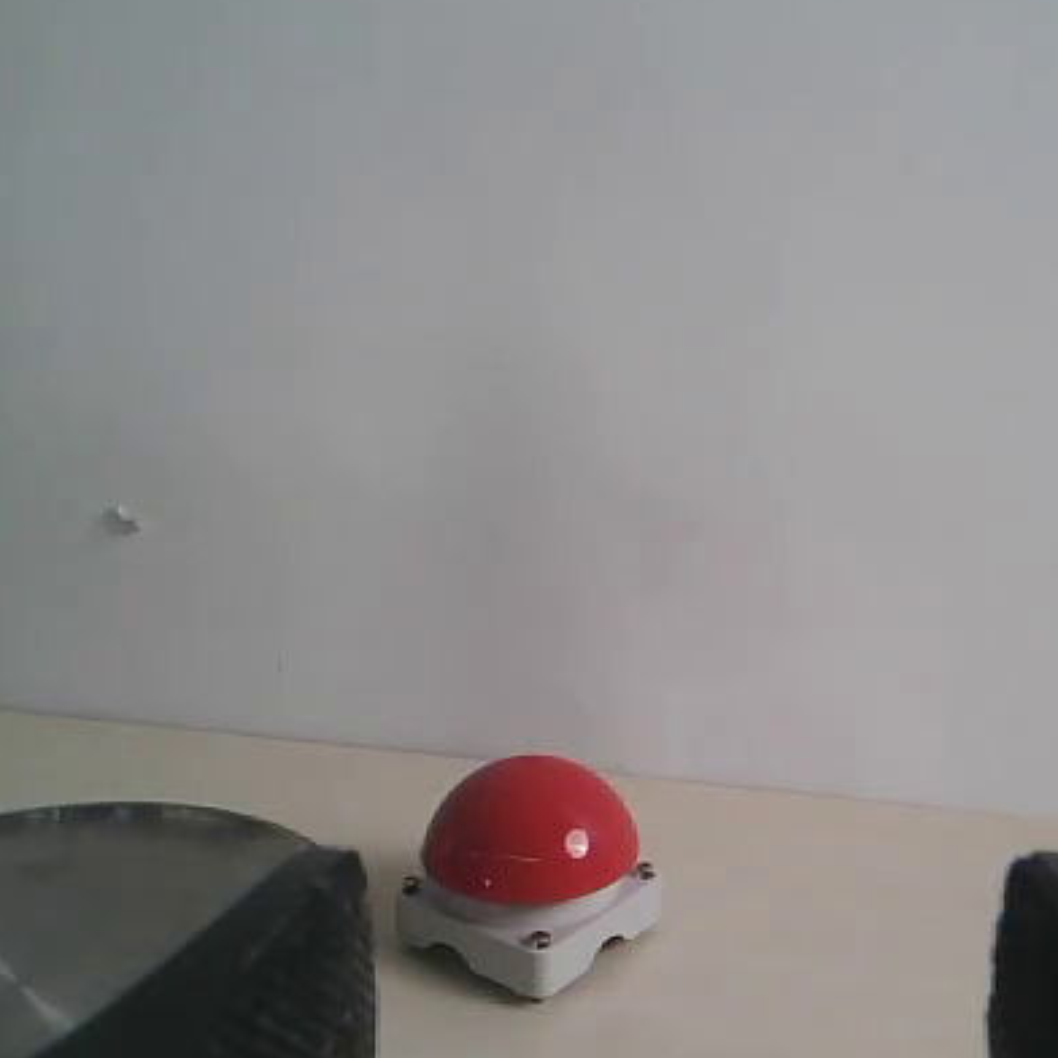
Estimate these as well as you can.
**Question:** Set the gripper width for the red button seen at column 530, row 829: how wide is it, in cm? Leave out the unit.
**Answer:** 8.5

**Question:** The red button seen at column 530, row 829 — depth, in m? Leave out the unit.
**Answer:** 0.526

